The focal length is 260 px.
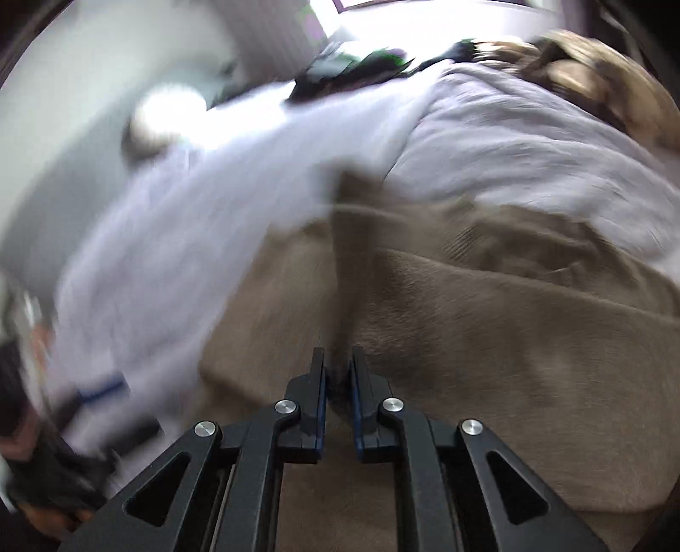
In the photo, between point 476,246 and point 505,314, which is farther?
point 476,246

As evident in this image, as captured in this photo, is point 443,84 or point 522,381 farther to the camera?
point 443,84

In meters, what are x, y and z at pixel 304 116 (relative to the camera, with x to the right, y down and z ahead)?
(-0.056, -0.318, 0.403)

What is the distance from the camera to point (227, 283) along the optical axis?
239 millimetres

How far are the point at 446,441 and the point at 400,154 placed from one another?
0.285 meters

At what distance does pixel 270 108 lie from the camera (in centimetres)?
58.3

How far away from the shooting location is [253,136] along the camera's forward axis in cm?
41.1

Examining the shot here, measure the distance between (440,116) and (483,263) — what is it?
0.965 feet

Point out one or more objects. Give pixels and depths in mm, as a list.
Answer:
- sweater (489, 340): 126 mm

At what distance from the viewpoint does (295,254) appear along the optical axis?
201 millimetres

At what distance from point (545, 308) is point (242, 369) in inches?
7.90

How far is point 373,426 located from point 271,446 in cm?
3.1

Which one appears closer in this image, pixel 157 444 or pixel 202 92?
pixel 157 444

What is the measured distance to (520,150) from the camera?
0.191 metres

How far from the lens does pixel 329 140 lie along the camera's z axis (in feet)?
1.085

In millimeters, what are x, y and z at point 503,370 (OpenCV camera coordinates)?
(92, 44, 116)

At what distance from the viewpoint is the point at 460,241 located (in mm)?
166

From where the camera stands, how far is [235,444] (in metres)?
0.063
